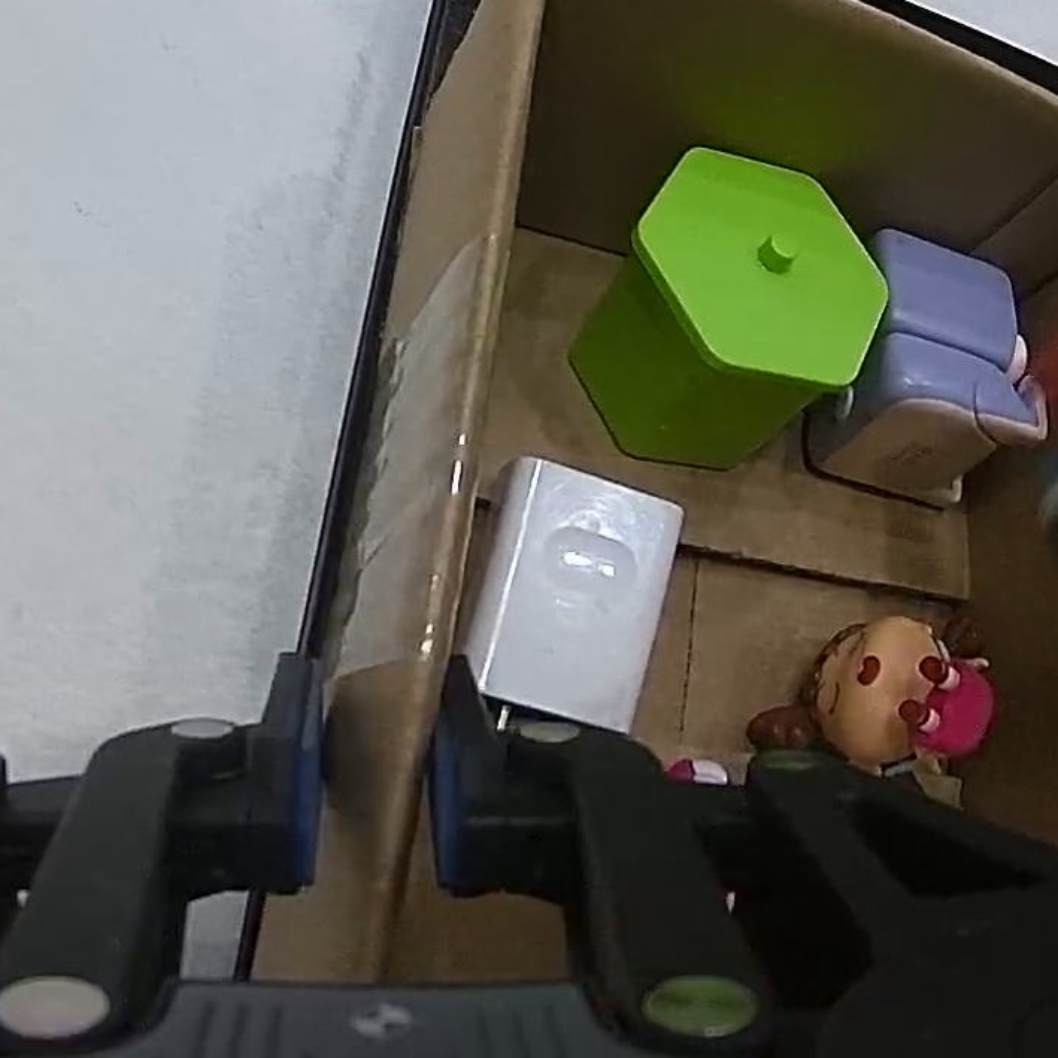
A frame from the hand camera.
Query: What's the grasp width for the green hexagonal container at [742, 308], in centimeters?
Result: about 4.8 cm
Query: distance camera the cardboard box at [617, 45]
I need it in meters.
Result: about 0.193 m
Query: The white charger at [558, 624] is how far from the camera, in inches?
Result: about 7.7 in
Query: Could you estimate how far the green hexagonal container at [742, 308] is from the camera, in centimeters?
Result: about 19.5 cm
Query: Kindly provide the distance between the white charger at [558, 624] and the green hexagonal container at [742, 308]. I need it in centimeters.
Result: about 6.6 cm
